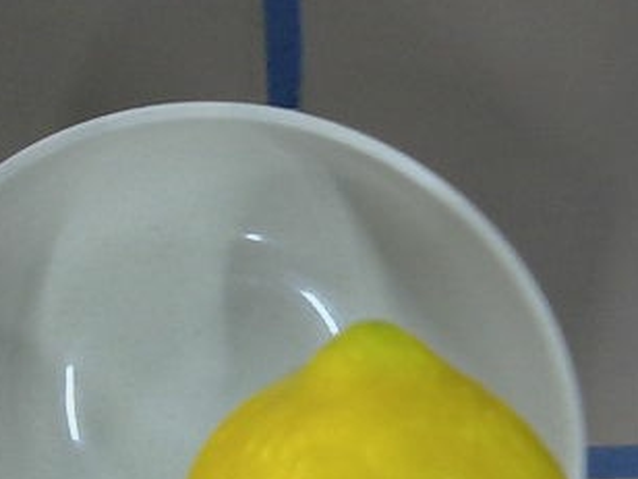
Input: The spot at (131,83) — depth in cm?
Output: Approximately 25.8 cm
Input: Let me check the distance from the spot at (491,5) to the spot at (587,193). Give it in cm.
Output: Approximately 5.7 cm
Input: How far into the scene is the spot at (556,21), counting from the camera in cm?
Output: Approximately 25.9 cm
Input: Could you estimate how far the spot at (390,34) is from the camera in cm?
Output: Approximately 25.8 cm
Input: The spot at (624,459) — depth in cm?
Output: Approximately 27.5 cm
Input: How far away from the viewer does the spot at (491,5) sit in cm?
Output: Approximately 25.8 cm
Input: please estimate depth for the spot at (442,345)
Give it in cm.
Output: Approximately 24.6 cm
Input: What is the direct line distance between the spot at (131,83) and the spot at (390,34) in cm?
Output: Approximately 7.0 cm
